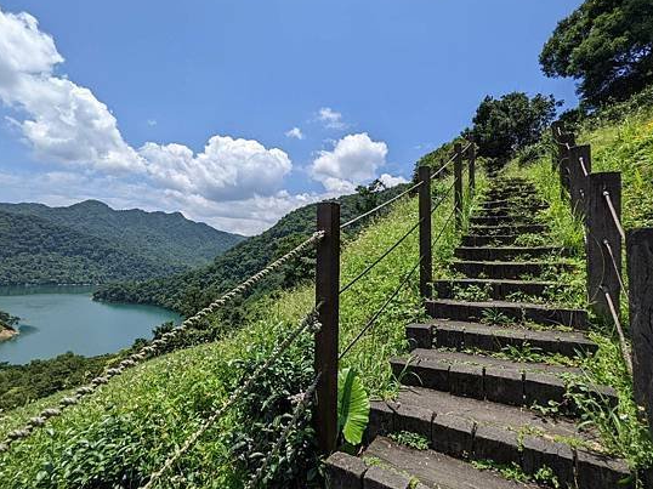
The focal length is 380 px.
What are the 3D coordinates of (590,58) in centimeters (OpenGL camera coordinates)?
(1094, 771, -1576)

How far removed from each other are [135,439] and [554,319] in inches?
130

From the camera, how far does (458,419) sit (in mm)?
2195

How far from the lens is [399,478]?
174 centimetres

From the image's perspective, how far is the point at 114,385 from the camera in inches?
181

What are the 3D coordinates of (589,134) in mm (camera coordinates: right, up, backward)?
(7549, 3182, -10961)

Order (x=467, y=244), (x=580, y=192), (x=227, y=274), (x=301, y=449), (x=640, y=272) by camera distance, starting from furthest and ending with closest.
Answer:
(x=227, y=274) → (x=467, y=244) → (x=580, y=192) → (x=301, y=449) → (x=640, y=272)

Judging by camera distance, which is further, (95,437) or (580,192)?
(580,192)

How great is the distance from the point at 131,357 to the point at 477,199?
701 cm

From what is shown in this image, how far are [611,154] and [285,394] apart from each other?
24.5 ft

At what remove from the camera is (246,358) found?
252cm

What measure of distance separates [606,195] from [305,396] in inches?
105

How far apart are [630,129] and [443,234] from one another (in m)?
5.52

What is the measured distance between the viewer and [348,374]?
2.26m

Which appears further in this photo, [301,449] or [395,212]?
[395,212]

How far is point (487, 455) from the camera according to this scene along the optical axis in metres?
2.03

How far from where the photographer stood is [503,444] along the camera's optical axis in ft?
6.54

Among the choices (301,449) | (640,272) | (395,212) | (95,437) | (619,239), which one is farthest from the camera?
(395,212)

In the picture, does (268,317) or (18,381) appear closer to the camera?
(268,317)

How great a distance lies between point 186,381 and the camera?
3328 mm

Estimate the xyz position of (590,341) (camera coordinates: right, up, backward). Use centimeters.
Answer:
(190, -70, -277)

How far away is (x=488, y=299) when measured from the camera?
12.4 ft

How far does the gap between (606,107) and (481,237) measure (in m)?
12.5
